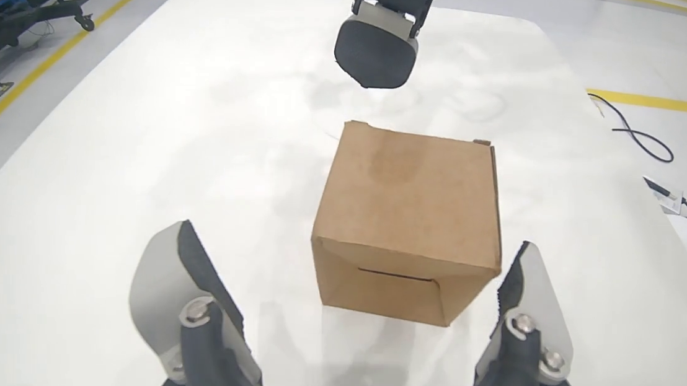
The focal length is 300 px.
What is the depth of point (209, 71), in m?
0.33
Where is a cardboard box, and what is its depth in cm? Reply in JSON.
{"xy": [407, 221], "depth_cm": 12.7}
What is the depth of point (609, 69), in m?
1.55
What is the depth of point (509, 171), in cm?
26.5
